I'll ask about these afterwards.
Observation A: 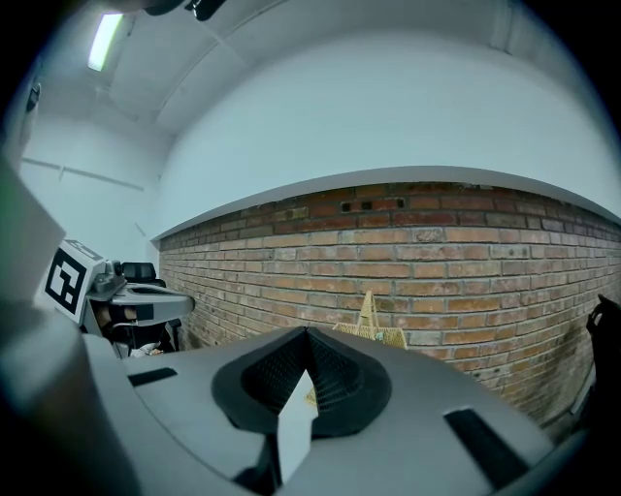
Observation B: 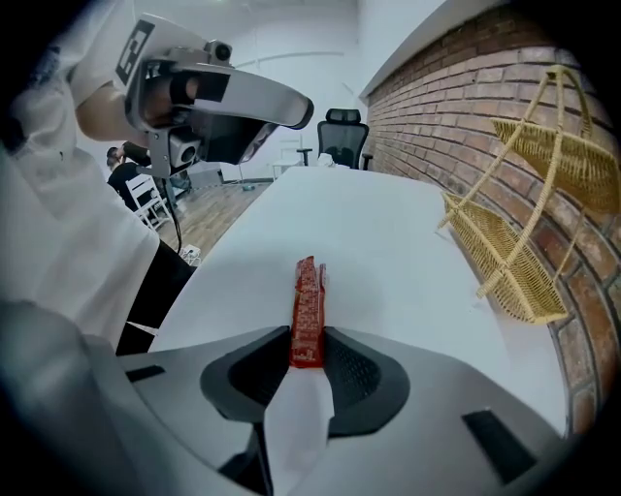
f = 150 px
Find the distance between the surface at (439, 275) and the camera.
0.15 m
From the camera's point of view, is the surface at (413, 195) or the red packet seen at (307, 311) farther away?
the surface at (413, 195)
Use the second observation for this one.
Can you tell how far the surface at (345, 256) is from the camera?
0.17 m
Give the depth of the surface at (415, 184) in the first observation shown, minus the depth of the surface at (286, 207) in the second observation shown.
0.17 m
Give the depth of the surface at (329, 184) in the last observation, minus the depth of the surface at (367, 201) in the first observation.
-0.14 m
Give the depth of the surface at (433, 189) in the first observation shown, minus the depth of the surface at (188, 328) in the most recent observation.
0.29 m
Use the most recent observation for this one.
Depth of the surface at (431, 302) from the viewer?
0.13 m
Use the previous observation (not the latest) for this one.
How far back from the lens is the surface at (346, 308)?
0.50 m
